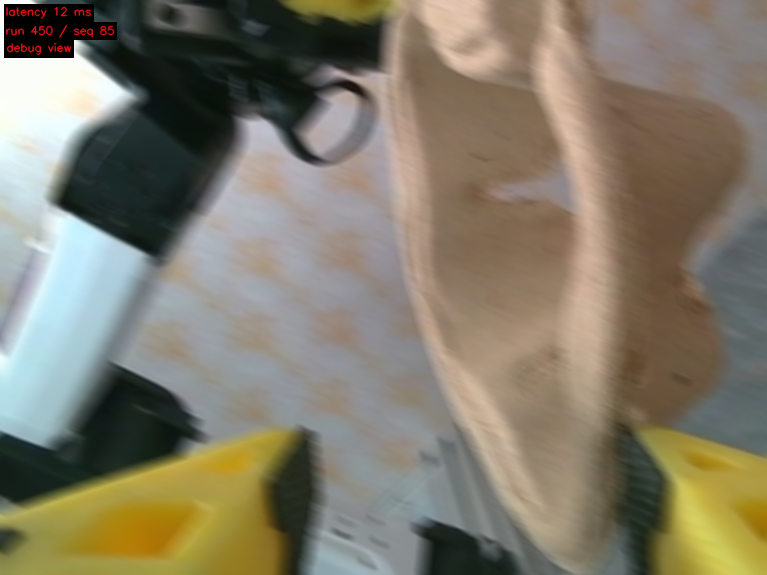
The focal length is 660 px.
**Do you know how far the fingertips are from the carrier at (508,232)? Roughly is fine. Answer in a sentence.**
Measured at the fingertips, my distance to the carrier at (508,232) is 0.07 m.

